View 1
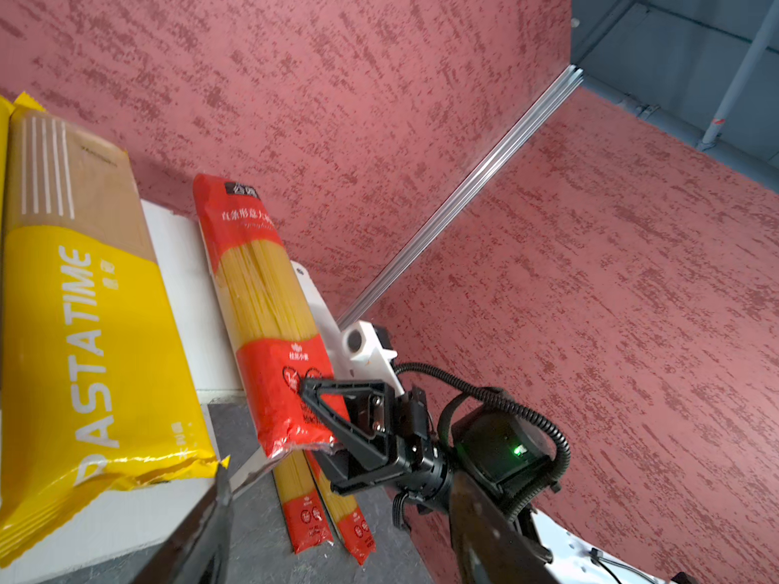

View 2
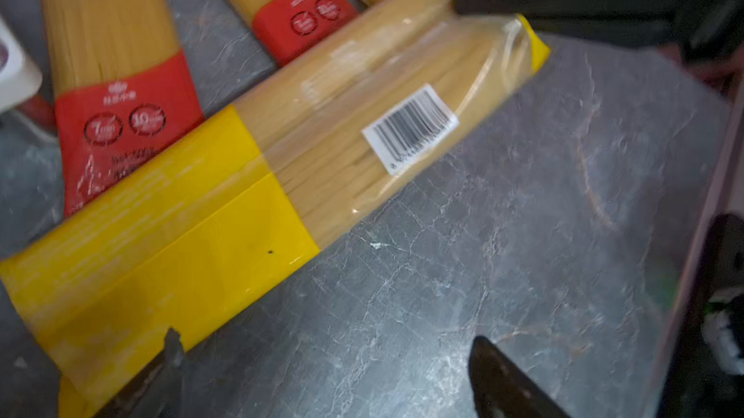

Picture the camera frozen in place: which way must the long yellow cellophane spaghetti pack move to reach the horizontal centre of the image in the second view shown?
Right

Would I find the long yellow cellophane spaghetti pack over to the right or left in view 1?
Left

